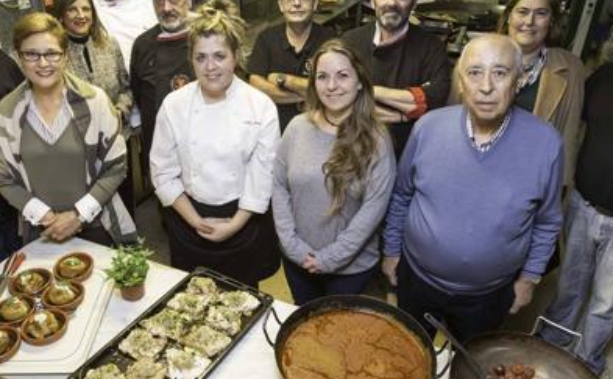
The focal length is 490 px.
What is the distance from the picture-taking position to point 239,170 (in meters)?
2.01

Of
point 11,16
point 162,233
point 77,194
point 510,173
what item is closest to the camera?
point 510,173

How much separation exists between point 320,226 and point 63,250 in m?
1.02

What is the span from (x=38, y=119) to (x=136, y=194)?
216cm

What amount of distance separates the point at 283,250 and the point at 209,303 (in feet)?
1.47

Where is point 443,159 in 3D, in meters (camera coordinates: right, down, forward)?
(0.47, -0.10, 1.69)

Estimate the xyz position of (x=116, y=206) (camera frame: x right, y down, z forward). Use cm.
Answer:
(-87, 8, 217)

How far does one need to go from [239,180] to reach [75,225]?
684mm

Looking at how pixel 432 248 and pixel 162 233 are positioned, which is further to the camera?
pixel 162 233

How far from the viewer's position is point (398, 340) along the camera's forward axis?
4.81 feet

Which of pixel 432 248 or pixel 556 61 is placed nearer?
pixel 432 248

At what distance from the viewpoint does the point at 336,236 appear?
1.90m

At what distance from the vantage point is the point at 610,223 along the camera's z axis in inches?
83.8

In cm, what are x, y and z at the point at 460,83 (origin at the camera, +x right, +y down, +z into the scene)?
(53, -37, 169)

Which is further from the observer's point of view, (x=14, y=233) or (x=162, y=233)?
(x=162, y=233)

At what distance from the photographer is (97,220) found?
212 centimetres

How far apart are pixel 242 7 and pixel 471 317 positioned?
330cm

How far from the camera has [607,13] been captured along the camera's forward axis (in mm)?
7671

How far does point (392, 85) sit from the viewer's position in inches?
93.4

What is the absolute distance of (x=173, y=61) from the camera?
8.17 feet

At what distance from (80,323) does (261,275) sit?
3.01 feet

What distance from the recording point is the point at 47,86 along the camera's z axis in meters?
1.80

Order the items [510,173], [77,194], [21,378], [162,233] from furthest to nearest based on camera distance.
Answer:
[162,233] → [77,194] → [510,173] → [21,378]
